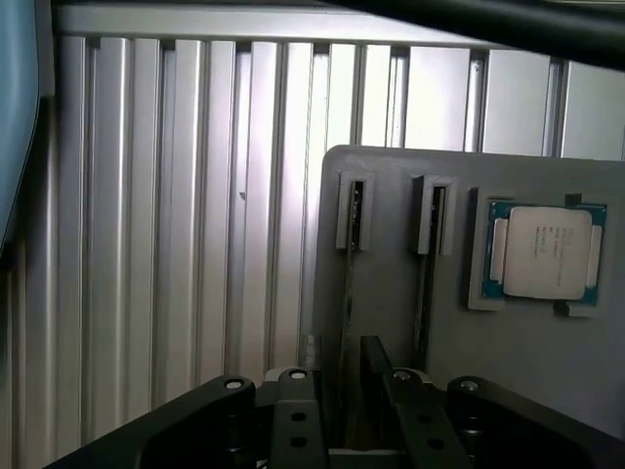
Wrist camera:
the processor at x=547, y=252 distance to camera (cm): 17
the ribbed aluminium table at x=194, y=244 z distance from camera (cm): 20
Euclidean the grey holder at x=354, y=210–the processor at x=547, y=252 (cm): 9
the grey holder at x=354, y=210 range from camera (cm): 17
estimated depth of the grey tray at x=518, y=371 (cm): 19
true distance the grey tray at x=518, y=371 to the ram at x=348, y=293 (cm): 10
